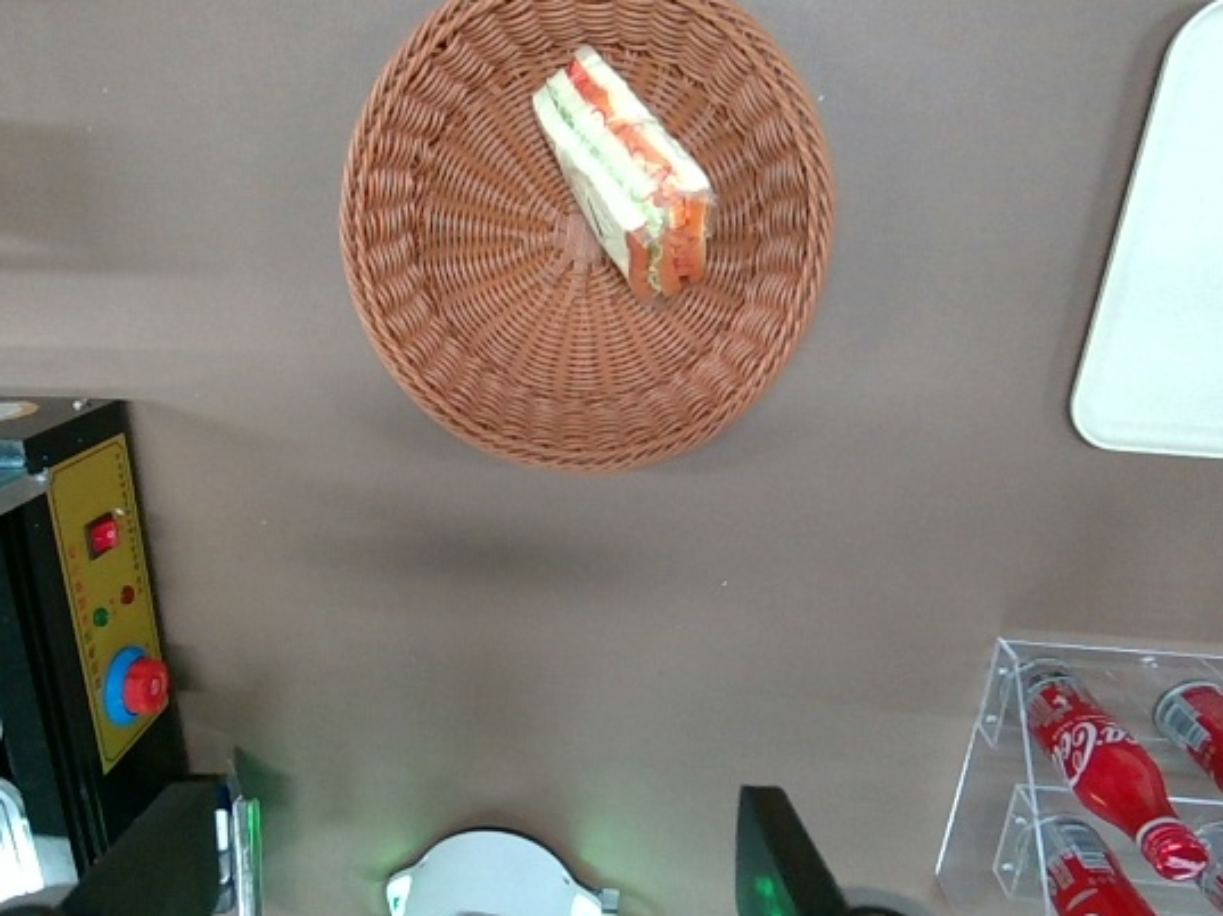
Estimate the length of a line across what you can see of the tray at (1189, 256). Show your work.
Physical size: about 24.9 cm
Edges: (1170, 46), (1170, 454)
Size in the image = 454 - 46 = 408 px
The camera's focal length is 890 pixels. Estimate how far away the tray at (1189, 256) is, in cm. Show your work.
Depth = focal length * physical size / size in the image = 890 * 24.9 / 408 = 54.3 cm
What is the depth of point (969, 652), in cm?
65.9
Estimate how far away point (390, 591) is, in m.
0.69
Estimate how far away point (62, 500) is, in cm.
57.3
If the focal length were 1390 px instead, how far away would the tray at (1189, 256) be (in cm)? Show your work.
Depth = focal length * physical size / size in the image = 1390 * 24.9 / 408 = 84.8 cm
